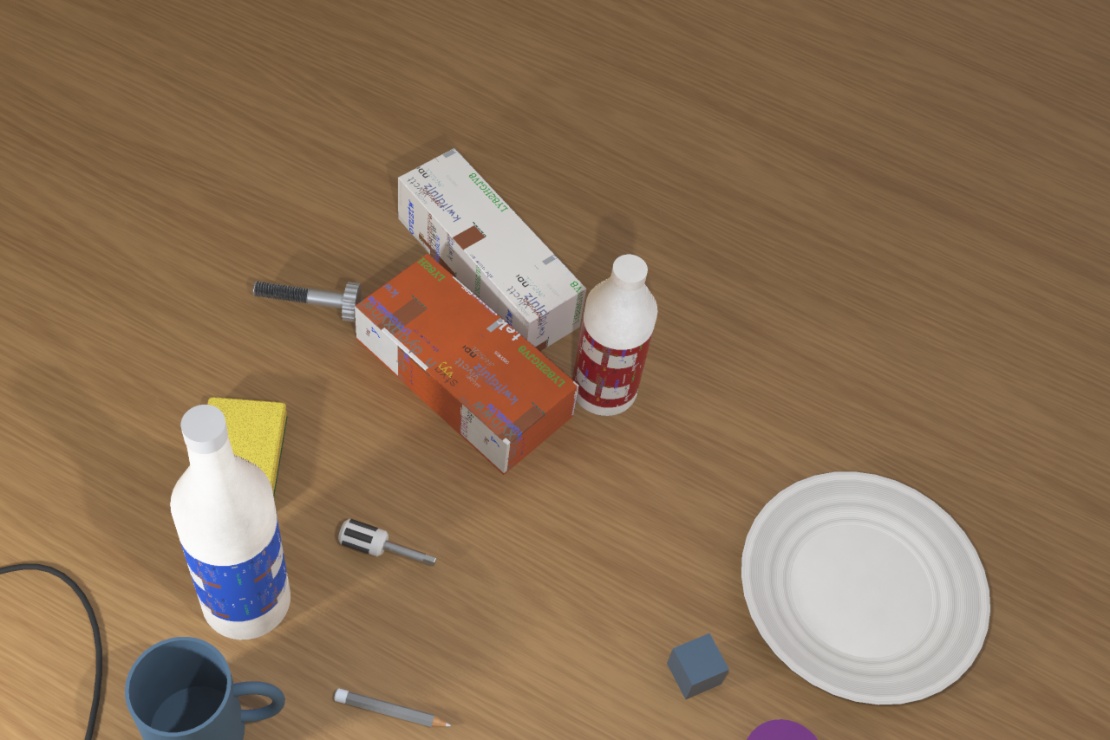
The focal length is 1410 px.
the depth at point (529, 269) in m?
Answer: 1.36 meters
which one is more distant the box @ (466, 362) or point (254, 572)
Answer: the box @ (466, 362)
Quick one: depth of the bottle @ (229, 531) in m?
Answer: 1.04 meters
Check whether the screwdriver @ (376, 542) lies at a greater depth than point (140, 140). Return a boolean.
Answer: false
